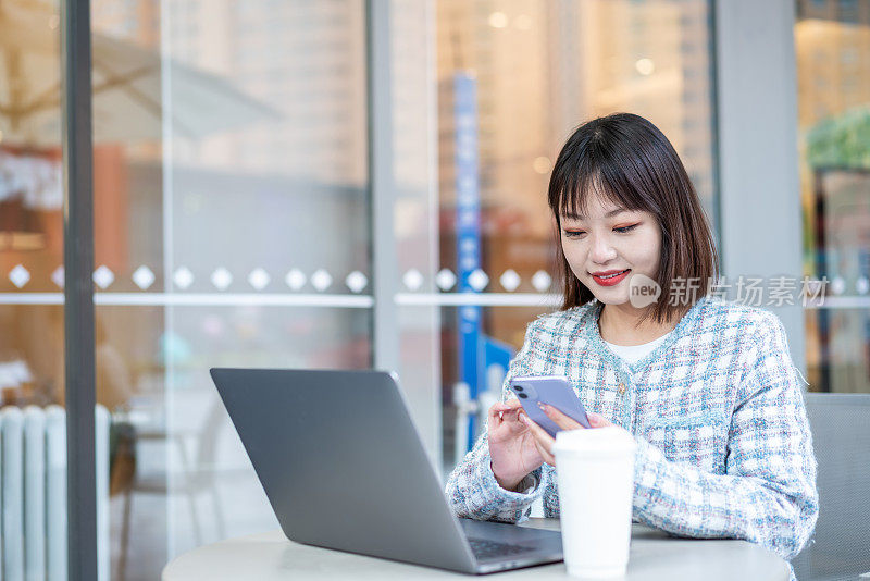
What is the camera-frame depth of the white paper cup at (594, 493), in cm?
106.6
